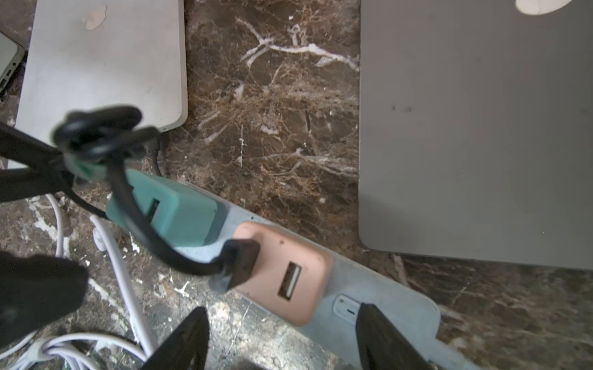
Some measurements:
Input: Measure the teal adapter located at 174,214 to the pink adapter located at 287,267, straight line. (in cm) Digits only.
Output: 5.8
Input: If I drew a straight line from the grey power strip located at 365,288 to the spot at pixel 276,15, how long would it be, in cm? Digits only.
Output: 21.9
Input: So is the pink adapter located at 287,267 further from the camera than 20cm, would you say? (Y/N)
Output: N
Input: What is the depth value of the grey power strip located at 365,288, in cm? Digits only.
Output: 12.1
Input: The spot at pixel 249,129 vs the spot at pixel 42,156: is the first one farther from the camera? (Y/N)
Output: Y
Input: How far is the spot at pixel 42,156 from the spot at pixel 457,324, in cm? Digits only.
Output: 22.2
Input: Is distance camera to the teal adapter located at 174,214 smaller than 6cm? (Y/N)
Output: N
